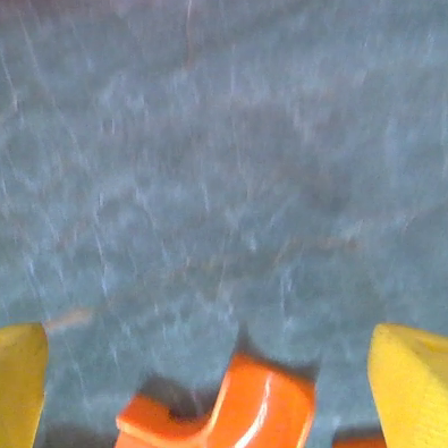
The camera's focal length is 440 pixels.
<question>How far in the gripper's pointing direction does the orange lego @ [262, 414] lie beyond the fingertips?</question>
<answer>~1.3 in</answer>
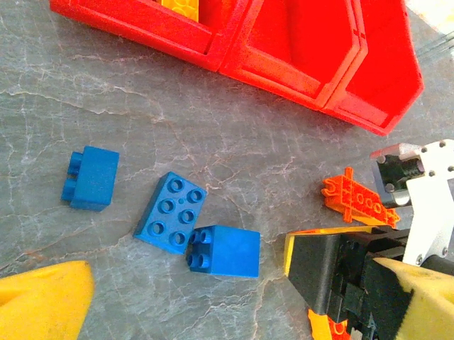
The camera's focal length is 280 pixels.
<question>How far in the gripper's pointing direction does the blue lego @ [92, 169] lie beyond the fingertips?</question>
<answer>~2.7 in</answer>
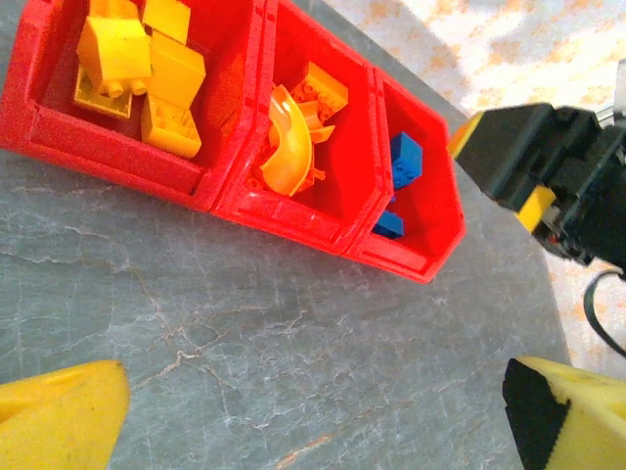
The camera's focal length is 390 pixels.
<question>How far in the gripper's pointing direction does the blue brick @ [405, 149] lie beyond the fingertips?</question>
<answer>~12.2 in</answer>
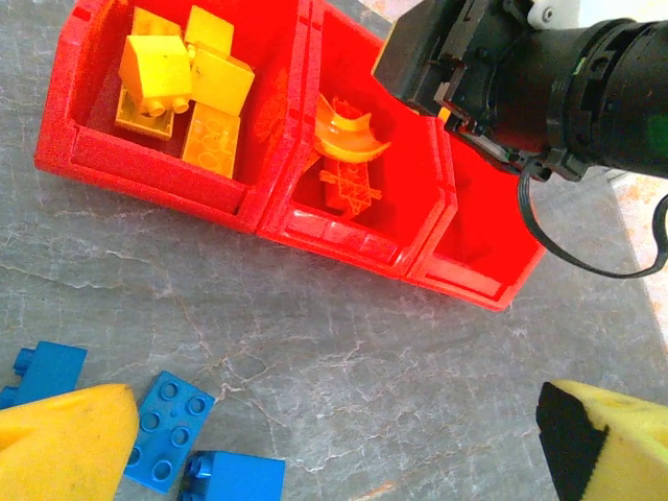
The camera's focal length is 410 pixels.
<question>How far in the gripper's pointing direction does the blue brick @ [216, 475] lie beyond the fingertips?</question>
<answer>~2.3 in</answer>
